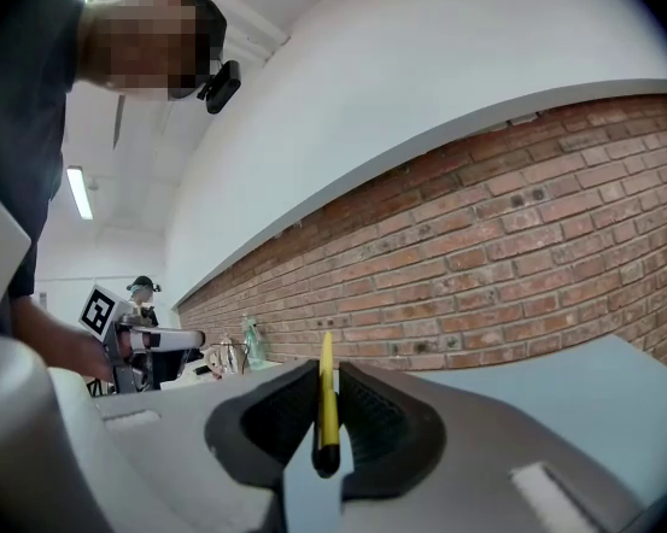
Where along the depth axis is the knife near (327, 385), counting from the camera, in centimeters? about 10.1 centimeters
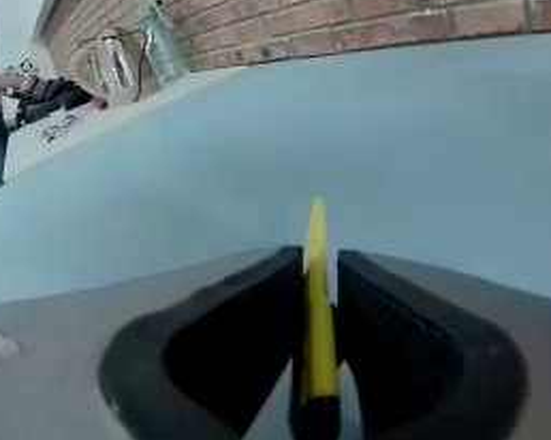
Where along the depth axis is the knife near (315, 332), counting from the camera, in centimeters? about 11.2 centimeters
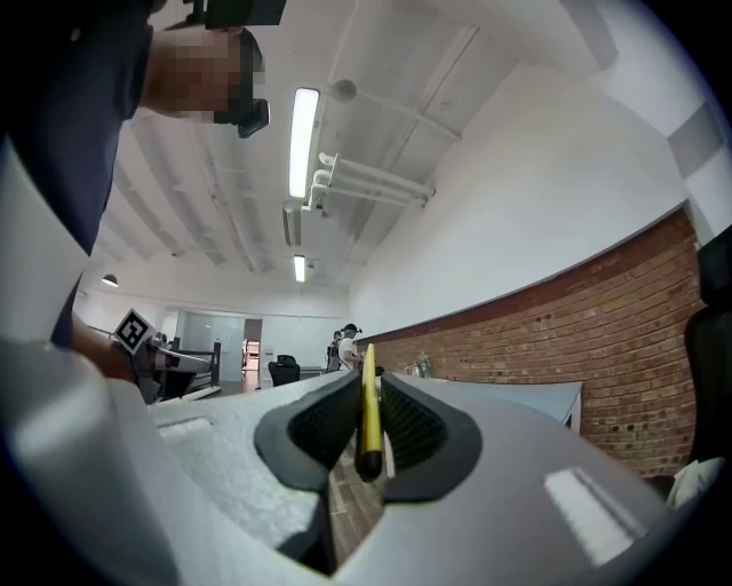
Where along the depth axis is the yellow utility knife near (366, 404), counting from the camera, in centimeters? about 9.8 centimeters
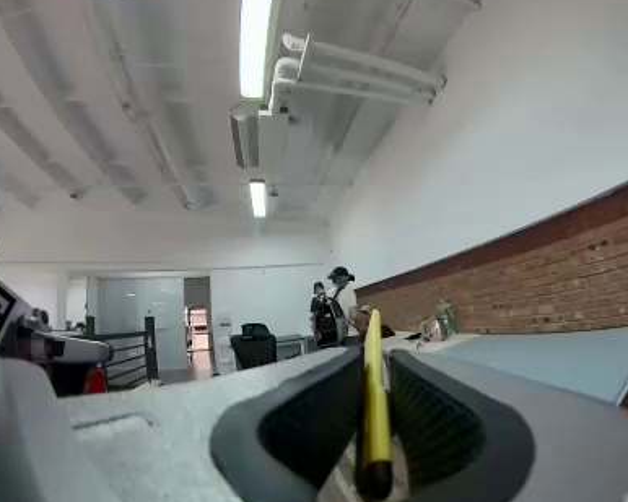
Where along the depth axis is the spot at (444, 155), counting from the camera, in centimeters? about 163.8 centimeters
